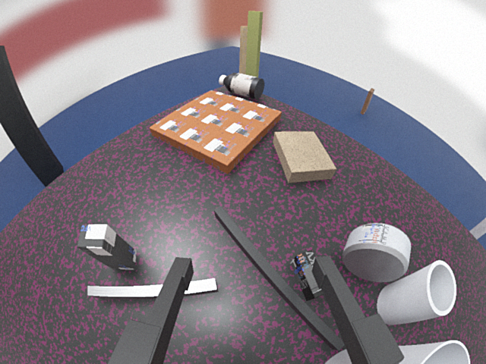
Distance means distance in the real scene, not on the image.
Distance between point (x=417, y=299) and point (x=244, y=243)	21.0 cm
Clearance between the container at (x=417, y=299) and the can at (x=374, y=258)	0.8 cm
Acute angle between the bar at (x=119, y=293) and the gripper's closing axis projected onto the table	13°
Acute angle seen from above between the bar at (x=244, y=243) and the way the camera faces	39°
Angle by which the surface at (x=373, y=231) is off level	42°
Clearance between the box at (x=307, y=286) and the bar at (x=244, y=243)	0.8 cm
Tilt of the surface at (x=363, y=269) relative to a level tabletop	90°
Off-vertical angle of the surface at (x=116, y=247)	0°
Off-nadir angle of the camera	40°
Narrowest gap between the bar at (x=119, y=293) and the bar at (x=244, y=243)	4.8 cm
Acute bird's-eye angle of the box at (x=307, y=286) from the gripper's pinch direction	72°
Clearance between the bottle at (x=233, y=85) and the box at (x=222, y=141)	3.3 cm
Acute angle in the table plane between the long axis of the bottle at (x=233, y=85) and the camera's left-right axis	31°
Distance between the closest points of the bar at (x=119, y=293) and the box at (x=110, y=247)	2.7 cm
